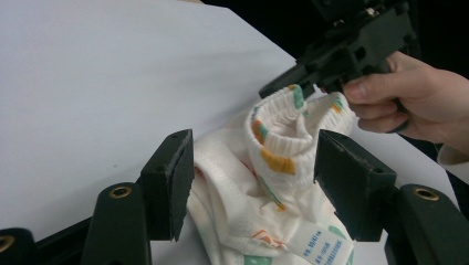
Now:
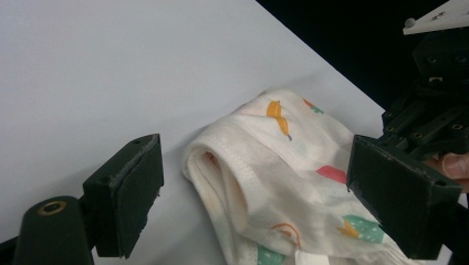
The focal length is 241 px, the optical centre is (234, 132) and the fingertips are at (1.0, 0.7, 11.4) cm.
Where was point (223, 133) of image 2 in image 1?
[207, 148]
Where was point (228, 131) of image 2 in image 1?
[212, 146]
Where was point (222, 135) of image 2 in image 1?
[207, 149]
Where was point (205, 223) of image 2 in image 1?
[193, 234]
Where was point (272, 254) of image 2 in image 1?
[258, 260]
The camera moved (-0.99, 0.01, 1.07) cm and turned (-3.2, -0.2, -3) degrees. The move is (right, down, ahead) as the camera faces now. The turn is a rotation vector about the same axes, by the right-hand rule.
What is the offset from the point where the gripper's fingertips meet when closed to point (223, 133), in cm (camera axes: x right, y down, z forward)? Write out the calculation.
Match in image 1: (207, 148)
Lens distortion: small
Corrected for the turn = (207, 148) rotated by (3.2, 0.2, 3) degrees = (207, 133)
Shift in x = 207 - 223 = -16 px
Pixels from centre = 207 - 234 = -27 px
Depth = (focal length * move right - pixels from centre * move ahead) / shift = (241 * (-0.99) - (-27) * 1.07) / (-16) = (-238.59 - (-28.89)) / (-16) = -209.7 / (-16) = 13.1 cm
Right of the camera = (x - centre x) * depth / focal length = (223 - 234) * 13.1 / 241 = -0.6 cm
Down from the camera = (y - centre y) * depth / focal length = (133 - 132) * 13.1 / 241 = 0.1 cm
From the fingertips = (right, down, depth) - fingertips = (-0.6, 0.1, 13.1) - (1.0, 0.7, 11.4) = (-1.6, -0.6, 1.7) cm
Is that point where the fingertips would close? no
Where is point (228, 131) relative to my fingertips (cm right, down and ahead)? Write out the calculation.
Match in image 1: (212, 146)
Lens distortion: small
Corrected for the turn = (212, 146) rotated by (3.2, 0.2, 3) degrees = (213, 131)
Shift in x = 213 - 228 = -15 px
Pixels from centre = 213 - 234 = -21 px
Depth = (focal length * move right - pixels from centre * move ahead) / shift = (241 * (-0.99) - (-21) * 1.07) / (-15) = (-238.59 - (-22.47)) / (-15) = -216.12 / (-15) = 14.4 cm
Right of the camera = (x - centre x) * depth / focal length = (228 - 234) * 14.4 / 241 = -0.4 cm
Down from the camera = (y - centre y) * depth / focal length = (131 - 132) * 14.4 / 241 = -0.1 cm
From the fingertips = (right, down, depth) - fingertips = (-0.4, -0.1, 14.4) - (1.0, 0.7, 11.4) = (-1.4, -0.8, 3.0) cm
Is that point where the fingertips would close? no
